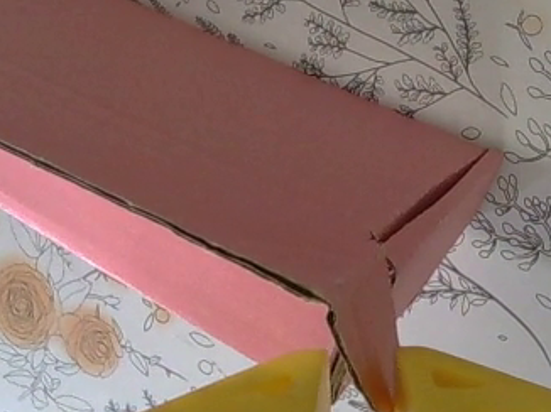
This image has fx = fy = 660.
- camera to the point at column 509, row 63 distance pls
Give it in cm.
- Approximately 21.1 centimeters
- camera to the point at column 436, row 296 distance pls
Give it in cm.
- Approximately 23.5 centimeters
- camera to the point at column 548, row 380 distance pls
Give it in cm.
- Approximately 22.2 centimeters
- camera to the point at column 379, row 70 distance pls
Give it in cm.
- Approximately 23.1 centimeters
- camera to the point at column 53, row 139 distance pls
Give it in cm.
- Approximately 12.1 centimeters
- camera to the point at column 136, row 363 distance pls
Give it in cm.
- Approximately 29.5 centimeters
